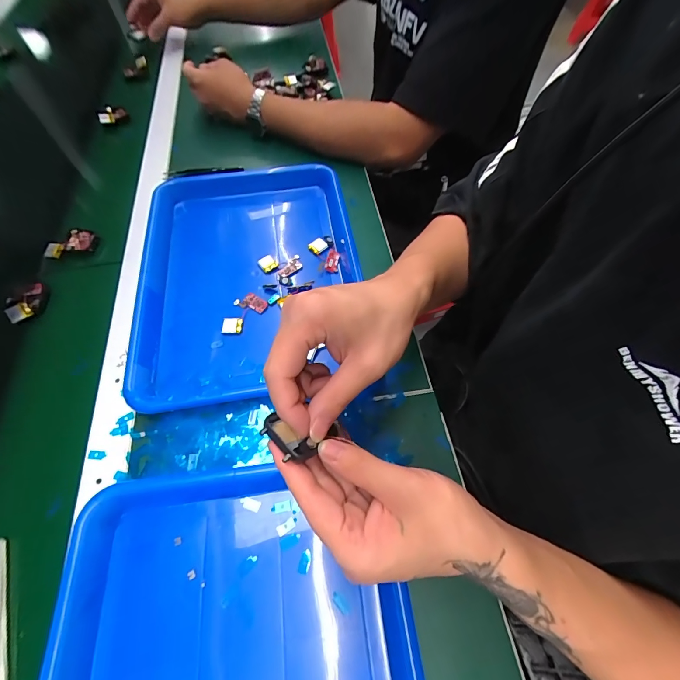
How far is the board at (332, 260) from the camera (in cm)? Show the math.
Edge pixels: (333, 248), (330, 273)
Physical size ≈ 3.1 cm
Size in the image = √((333 - 330)² + (273 - 248)²) = 25 px
Focal length ≈ 340 px
Distance = focal length × physical size / size in the image = 340 × 3.1 / 25 = 42.2 cm
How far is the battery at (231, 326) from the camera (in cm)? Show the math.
Edge pixels: (221, 326), (242, 326)
Physical size ≈ 2.3 cm
Size in the image = 242 - 221 = 21 px
Distance = focal length × physical size / size in the image = 340 × 2.3 / 21 = 37.2 cm
